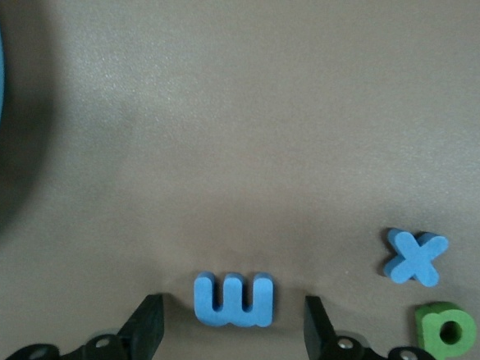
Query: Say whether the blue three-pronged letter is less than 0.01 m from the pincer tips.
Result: No.
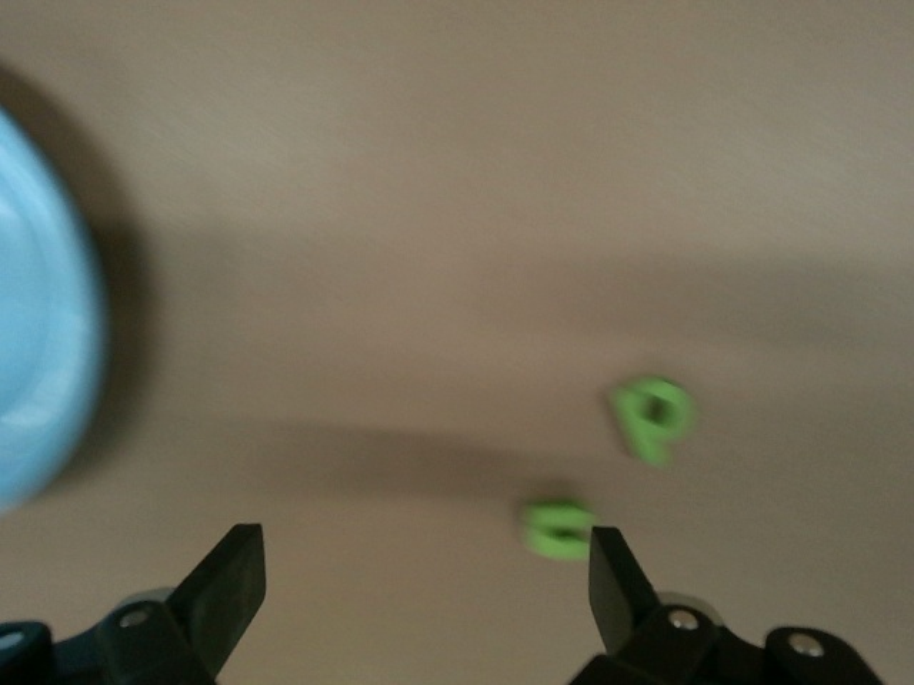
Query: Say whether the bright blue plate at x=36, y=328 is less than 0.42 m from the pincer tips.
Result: Yes.
